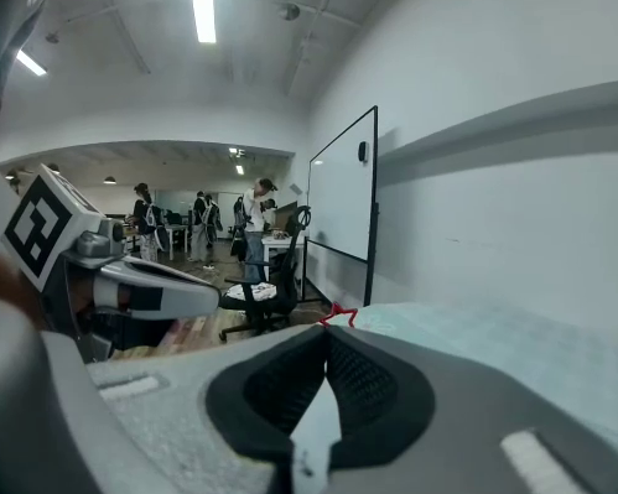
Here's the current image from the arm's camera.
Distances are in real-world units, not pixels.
Distance of the point at (156, 169) relative to the point at (282, 68)?
about 5.21 meters
Distance of the point at (154, 240) relative to the point at (282, 112)?
about 3.21 meters
Distance of the point at (254, 109) relative to the point at (320, 305)?
about 3.21 meters
What's the range from the camera to the point at (406, 229)?
about 1.10 meters
